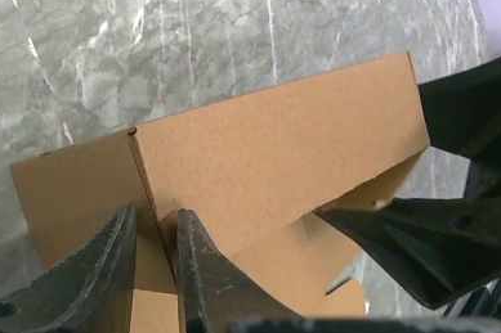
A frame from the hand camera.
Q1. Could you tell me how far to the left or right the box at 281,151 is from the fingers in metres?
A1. 0.043 meters to the right

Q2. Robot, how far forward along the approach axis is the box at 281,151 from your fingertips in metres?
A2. 0.036 meters

